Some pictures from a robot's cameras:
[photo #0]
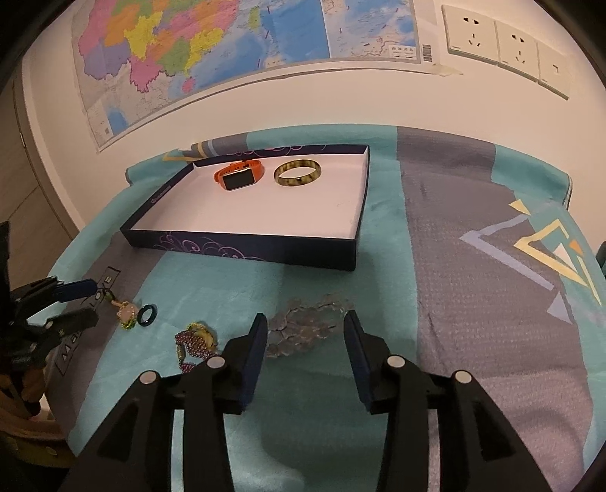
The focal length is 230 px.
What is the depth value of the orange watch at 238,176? It's roughly 28.3 centimetres from the lens.
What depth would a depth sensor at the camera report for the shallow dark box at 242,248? It's about 18.9 centimetres away.
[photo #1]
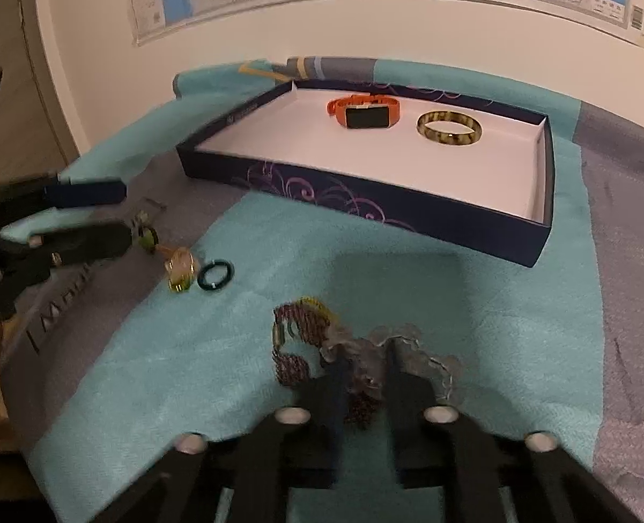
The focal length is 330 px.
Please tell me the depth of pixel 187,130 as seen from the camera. About 38.0 centimetres.
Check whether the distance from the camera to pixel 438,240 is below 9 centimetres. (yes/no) No.
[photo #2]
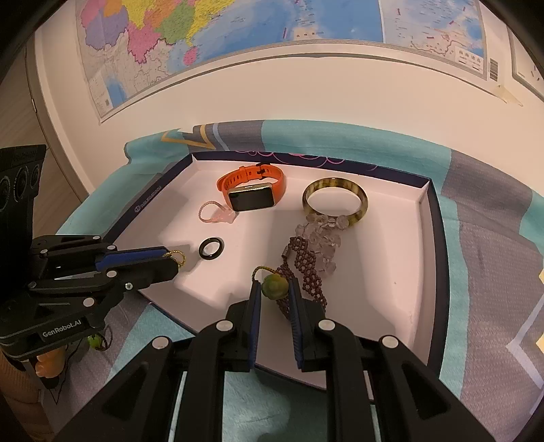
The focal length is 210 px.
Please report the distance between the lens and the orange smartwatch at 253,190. About 18.6 centimetres.
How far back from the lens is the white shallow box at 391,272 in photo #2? It's 13.6 centimetres away.
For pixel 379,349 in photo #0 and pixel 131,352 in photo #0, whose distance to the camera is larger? Pixel 131,352 in photo #0 sits farther back.
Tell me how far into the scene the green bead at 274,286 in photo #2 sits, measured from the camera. Somewhere near 12.3 centimetres.
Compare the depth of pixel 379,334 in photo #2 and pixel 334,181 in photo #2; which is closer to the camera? Pretty sure it's pixel 379,334 in photo #2.
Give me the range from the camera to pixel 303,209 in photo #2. Pixel 303,209 in photo #2 sits about 19.2 centimetres away.
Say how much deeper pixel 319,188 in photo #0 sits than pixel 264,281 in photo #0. Pixel 319,188 in photo #0 is farther by 7.9 centimetres.
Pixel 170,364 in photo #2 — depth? Roughly 6.0 centimetres from the viewpoint.
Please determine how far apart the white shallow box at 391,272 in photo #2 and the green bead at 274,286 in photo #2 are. It's about 8.8 centimetres.
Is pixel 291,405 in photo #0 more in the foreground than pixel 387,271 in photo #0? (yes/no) Yes.
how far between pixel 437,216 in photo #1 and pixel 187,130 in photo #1 Around 34.9 centimetres.
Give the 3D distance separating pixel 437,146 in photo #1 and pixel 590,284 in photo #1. It's about 17.3 centimetres.
